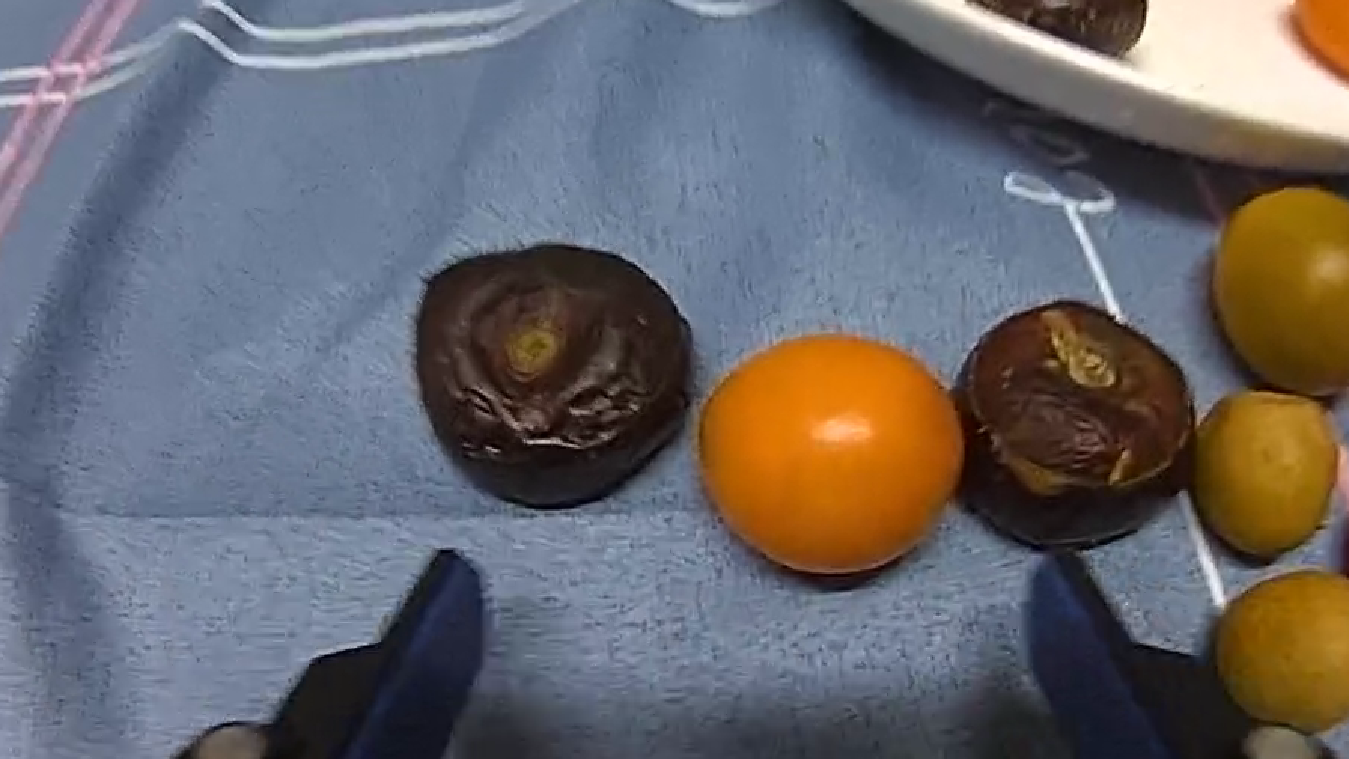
Q1. Quick one: depth of the orange fruit? Report lengths in mm. Format: JSON
A1. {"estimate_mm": 122}

Q2. Would a 20 mm slot accommodate the orange fruit widthwise? Format: JSON
A2. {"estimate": false}

